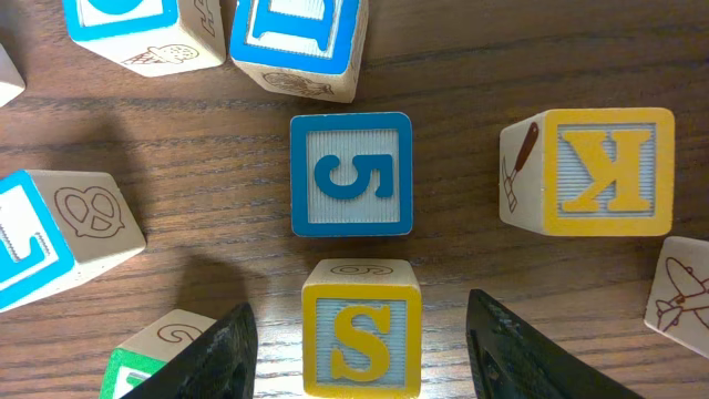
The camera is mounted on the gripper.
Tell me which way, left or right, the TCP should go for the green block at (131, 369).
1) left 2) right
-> 1
